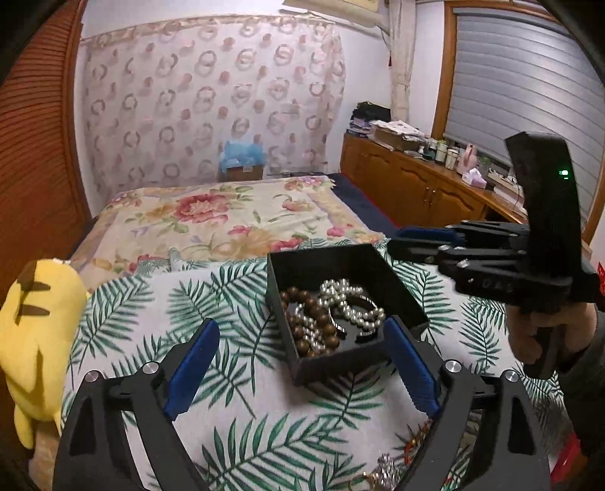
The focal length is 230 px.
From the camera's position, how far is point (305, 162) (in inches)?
79.61

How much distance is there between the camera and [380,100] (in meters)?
1.860

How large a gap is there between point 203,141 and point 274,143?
62.8 centimetres

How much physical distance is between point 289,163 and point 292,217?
1.221m

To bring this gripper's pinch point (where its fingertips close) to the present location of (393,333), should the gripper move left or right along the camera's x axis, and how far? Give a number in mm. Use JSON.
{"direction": "right", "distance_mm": 43}

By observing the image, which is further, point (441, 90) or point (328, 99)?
point (328, 99)

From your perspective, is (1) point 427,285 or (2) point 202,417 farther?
(1) point 427,285

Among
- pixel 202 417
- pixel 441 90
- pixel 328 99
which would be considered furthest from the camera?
pixel 328 99

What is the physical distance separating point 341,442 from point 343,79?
2.369 metres

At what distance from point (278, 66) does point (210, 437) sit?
2.179 meters

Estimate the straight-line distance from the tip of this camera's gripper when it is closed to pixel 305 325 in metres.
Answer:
0.104

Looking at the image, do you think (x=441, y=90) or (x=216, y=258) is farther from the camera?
(x=441, y=90)

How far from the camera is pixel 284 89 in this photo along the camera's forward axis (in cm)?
160.2

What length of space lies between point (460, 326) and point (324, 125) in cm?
210.4

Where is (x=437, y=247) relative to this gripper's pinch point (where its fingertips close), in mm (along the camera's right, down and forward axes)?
(102, -42, 24)

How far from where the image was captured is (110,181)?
143.9 cm

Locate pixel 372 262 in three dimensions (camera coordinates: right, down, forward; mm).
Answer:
(85, 6, 272)

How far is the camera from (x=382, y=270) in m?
0.255

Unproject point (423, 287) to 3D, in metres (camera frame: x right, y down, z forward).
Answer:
(0.178, 0.044, 0.306)

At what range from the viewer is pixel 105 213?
0.843 meters

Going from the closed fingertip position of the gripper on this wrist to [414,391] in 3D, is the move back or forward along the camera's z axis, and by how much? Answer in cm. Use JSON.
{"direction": "back", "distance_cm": 5.8}

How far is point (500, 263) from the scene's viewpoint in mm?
110

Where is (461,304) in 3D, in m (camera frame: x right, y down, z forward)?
(0.237, 0.071, 0.282)

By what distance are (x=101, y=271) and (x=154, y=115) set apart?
4.931 feet

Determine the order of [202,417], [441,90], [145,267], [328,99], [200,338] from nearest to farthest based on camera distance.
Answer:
[200,338] < [202,417] < [145,267] < [441,90] < [328,99]

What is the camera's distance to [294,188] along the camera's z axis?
1270 millimetres

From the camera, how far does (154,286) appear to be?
25.6cm
